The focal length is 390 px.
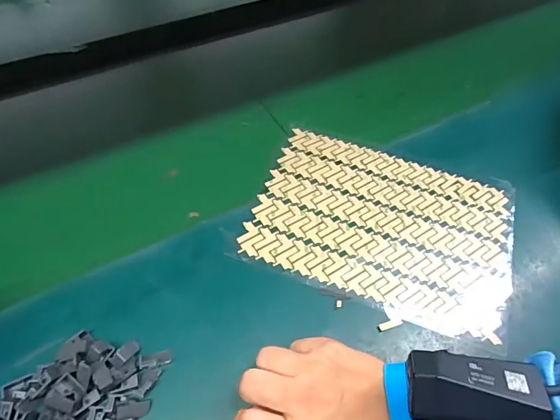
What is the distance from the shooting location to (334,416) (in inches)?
9.43

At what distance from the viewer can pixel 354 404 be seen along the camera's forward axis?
244 millimetres

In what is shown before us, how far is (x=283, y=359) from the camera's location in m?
0.27

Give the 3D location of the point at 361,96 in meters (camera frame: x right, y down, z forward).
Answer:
(0.102, -0.142, 0.486)

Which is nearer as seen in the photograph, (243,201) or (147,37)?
(243,201)

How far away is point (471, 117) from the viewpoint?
17.82 inches

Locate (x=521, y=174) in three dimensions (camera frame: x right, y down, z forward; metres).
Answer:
(0.258, -0.038, 0.408)

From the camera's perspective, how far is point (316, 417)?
237mm

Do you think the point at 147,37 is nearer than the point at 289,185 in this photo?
No

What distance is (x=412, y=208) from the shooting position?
38.6 cm

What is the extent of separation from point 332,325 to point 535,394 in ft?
0.50

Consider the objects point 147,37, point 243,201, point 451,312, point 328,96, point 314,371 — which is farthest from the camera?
point 147,37

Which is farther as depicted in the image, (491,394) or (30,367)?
(30,367)

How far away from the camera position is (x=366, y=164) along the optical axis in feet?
1.35

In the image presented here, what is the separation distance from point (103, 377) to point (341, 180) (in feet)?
0.87

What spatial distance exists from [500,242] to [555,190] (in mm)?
105

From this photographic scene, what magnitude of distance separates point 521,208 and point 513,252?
0.06 meters

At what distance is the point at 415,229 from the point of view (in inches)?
14.68

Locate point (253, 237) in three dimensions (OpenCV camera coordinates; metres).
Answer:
(-0.024, 0.025, 0.360)

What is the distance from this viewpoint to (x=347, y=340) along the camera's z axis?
1.020 ft

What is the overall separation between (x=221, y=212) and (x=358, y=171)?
0.15 meters

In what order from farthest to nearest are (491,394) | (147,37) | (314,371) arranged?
(147,37), (314,371), (491,394)

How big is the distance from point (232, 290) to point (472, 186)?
0.27 metres
